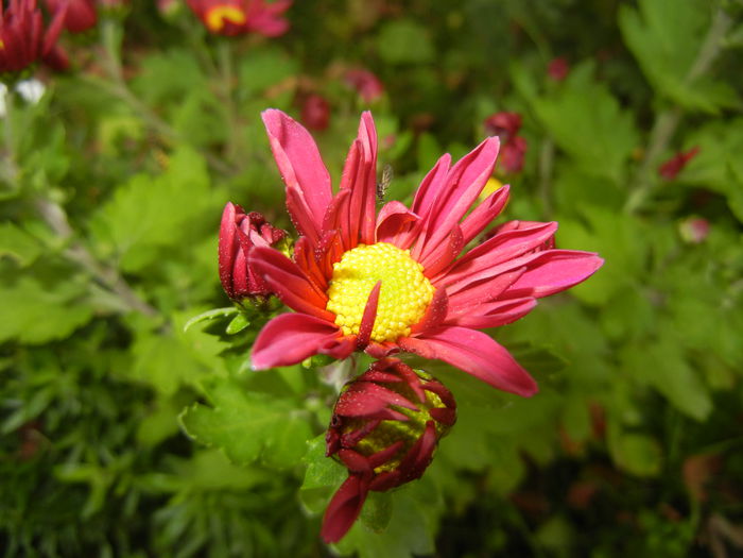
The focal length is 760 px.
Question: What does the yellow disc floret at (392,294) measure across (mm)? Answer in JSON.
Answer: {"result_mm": 15}

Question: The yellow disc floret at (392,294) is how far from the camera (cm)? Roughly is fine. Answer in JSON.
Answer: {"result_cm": 11}

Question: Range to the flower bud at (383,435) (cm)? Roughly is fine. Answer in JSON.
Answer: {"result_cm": 11}

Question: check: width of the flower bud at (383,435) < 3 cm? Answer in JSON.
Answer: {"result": true}

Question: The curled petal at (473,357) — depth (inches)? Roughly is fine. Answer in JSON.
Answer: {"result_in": 4}

